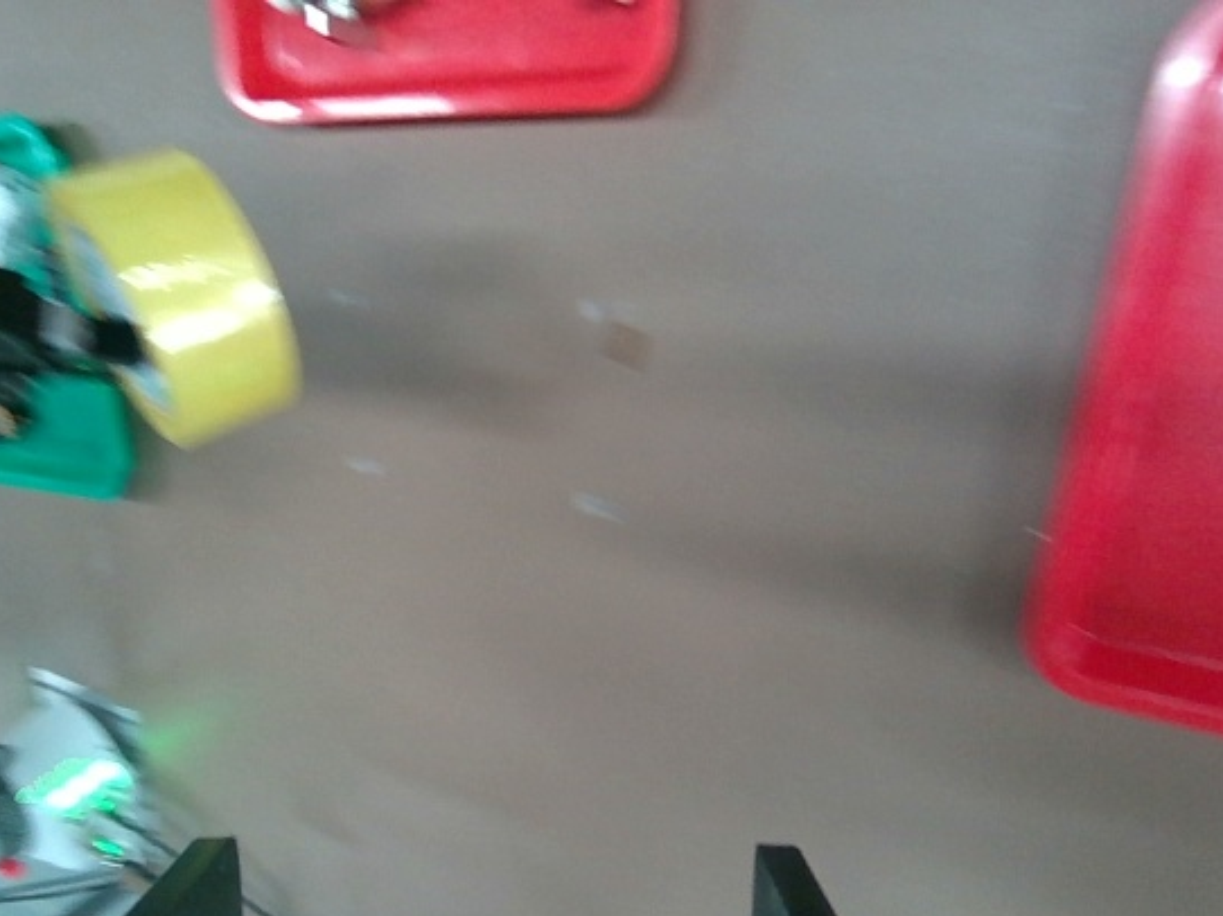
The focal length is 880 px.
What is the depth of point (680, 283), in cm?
52.2
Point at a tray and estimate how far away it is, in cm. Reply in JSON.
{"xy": [1169, 454], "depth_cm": 42.8}
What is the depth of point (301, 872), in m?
0.93
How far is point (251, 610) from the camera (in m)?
0.82
